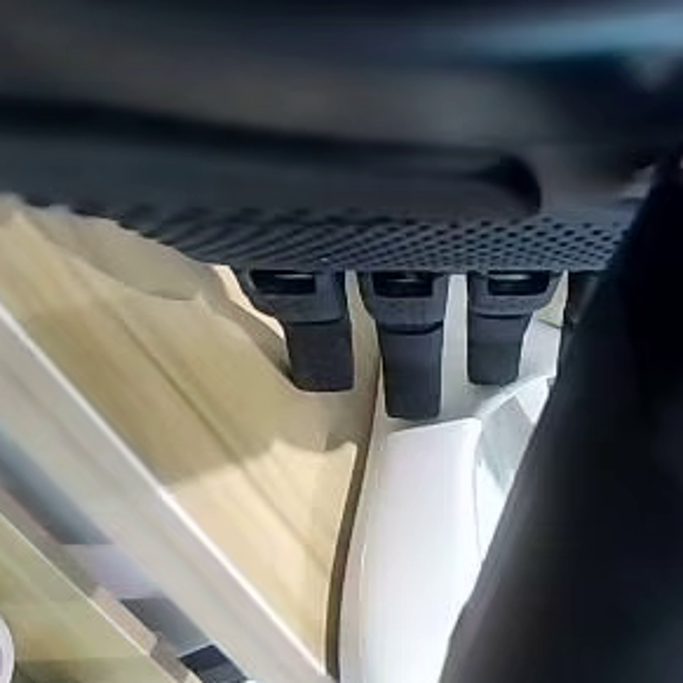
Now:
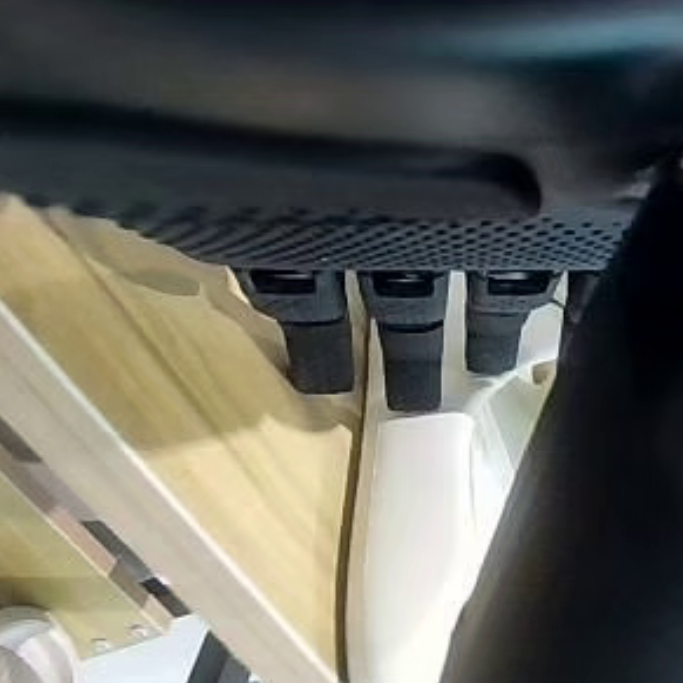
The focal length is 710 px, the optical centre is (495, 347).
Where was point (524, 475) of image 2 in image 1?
on the gripper
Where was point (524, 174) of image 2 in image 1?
on the gripper
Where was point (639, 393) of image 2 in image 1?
on the gripper
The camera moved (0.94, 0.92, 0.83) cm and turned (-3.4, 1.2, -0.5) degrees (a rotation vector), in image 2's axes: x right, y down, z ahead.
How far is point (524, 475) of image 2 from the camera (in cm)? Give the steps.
Same point in image 1: it moves with the camera, so can't triangulate
Estimated depth ≈ 7.3 cm
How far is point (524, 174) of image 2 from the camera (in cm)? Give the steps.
Same point in image 1: it moves with the camera, so can't triangulate
Estimated depth ≈ 6.6 cm
